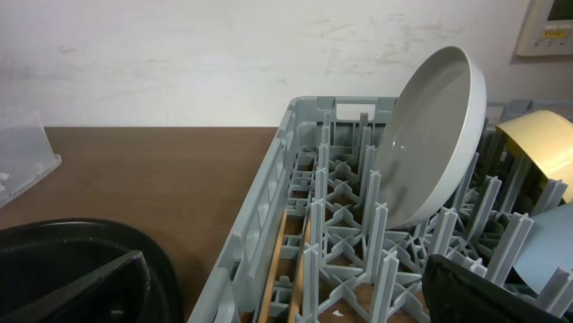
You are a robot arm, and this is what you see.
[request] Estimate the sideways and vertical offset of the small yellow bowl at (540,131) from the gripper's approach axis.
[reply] Right by 10.3 inches, down by 1.0 inches
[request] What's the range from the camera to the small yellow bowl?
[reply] About 11.6 inches
